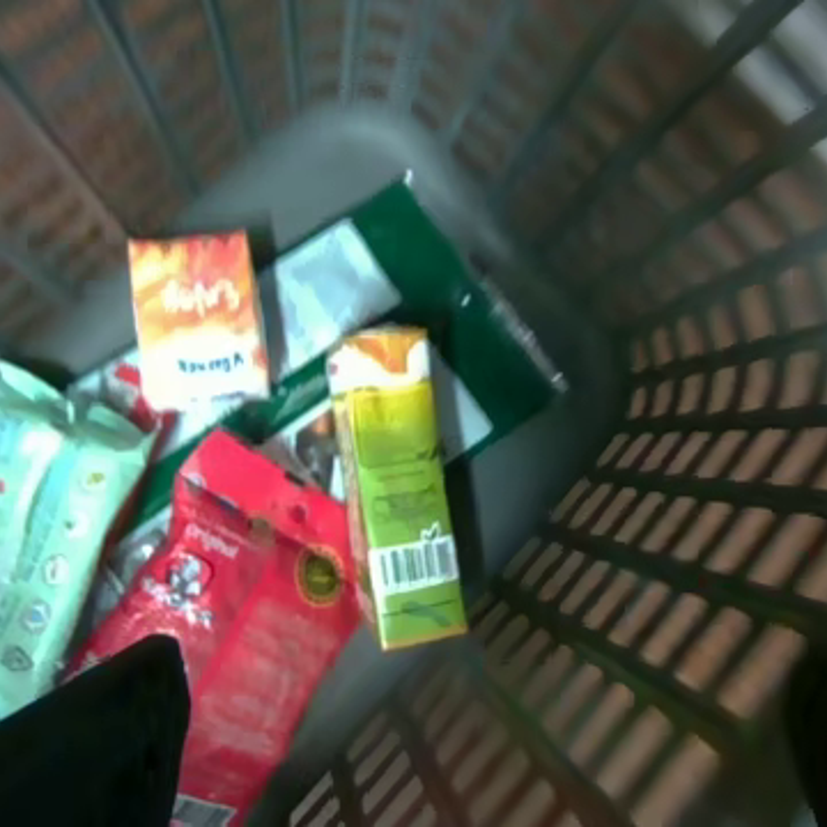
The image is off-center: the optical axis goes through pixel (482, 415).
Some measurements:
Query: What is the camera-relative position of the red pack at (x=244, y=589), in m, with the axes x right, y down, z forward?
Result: (-0.102, 0.075, 0.319)
